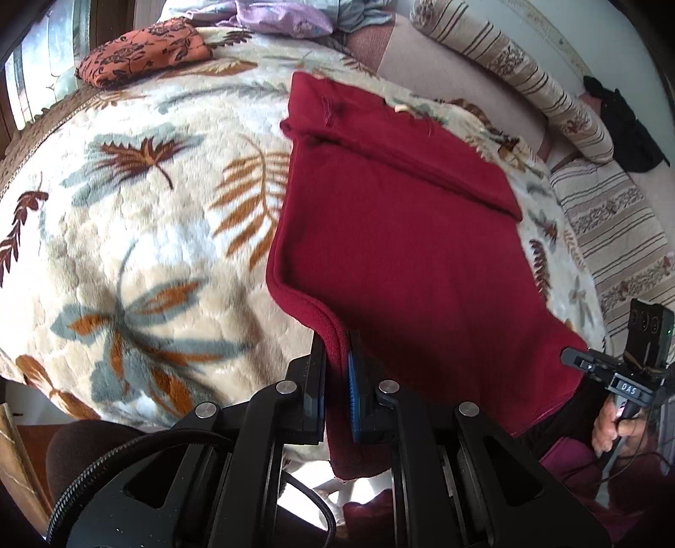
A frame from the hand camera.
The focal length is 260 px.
pixel of the dark red fleece garment	x=404, y=252
camera depth of the leaf-patterned blanket seen at x=139, y=235	15.2 centimeters
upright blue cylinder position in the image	not found
